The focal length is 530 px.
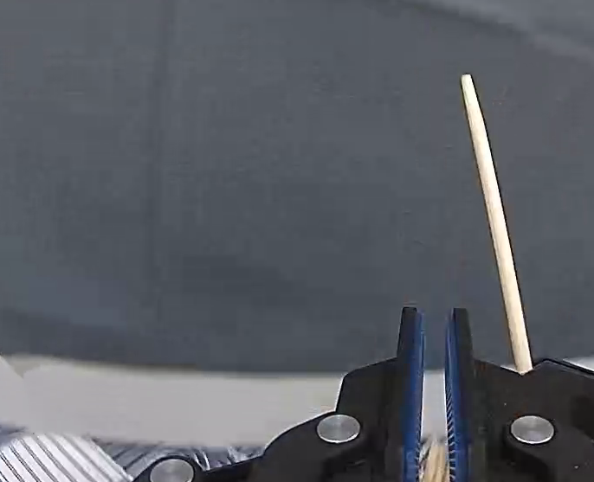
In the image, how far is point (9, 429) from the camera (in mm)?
338

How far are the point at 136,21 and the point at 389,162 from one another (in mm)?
172

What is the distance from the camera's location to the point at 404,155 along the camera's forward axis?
0.320 metres

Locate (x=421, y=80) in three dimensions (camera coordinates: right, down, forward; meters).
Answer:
(0.070, -0.093, 0.291)

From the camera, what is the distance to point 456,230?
361 millimetres

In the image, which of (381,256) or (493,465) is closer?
(493,465)

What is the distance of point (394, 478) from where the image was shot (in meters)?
0.068

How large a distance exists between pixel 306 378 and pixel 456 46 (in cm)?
28.7

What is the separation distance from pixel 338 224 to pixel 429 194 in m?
0.063

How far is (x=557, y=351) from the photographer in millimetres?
473

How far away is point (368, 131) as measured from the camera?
30.7 centimetres

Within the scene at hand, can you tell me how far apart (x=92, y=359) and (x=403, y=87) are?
0.307 m

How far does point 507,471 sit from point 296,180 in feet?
0.877

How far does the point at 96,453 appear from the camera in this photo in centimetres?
34.4

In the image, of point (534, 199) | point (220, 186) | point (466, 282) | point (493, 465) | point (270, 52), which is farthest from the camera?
point (466, 282)

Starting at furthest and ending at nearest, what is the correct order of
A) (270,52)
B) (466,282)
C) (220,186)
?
(466,282) > (220,186) > (270,52)

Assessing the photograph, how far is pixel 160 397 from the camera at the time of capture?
402mm

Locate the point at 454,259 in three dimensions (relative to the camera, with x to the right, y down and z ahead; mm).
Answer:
(114, 14, 376)

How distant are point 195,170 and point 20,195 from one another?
4.68 inches

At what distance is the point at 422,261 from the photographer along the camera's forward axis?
37.4cm

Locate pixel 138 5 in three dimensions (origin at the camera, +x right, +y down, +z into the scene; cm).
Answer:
(-8.8, -11.7, 25.0)

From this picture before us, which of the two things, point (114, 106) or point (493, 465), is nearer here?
point (493, 465)

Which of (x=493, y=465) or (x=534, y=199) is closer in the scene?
(x=493, y=465)
